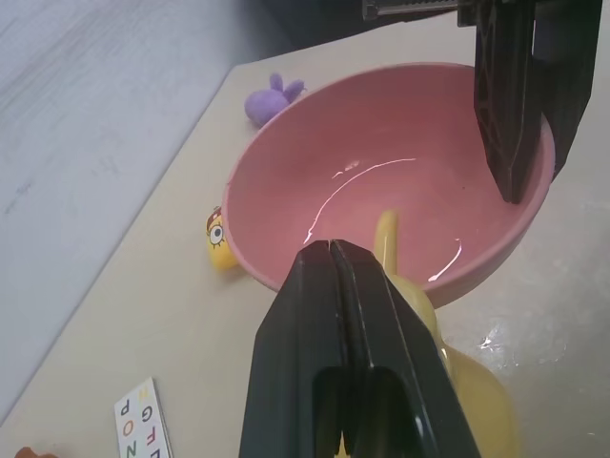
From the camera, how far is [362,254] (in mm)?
82

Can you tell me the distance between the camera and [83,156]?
54.2cm

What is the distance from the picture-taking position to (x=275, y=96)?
55.3 centimetres

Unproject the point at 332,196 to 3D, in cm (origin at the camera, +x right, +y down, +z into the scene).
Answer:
(1.5, -1.9, 21.1)

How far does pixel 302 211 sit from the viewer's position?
0.208 metres

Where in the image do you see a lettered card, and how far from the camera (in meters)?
(143, 429), 0.324 meters

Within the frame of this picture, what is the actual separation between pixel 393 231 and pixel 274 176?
105 millimetres

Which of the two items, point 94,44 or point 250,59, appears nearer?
point 94,44

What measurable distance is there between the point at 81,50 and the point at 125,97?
0.084 metres

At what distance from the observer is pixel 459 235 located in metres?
0.165

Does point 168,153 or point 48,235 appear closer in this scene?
point 48,235

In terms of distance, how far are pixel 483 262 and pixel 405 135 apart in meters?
0.106

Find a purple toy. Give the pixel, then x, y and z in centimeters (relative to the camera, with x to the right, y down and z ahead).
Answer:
[272, 96], at (-4.7, -19.6, 55.2)

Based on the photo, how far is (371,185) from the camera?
0.206 meters

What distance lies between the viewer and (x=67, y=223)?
0.527 m

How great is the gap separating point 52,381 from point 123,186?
0.294 metres

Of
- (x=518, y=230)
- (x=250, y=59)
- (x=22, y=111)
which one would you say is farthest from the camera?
(x=250, y=59)

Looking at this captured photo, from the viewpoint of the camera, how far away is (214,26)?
0.733 metres

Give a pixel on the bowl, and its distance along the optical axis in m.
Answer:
(380, 162), 0.211 m

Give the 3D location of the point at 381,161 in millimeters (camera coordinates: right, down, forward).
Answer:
(43, -38, 211)
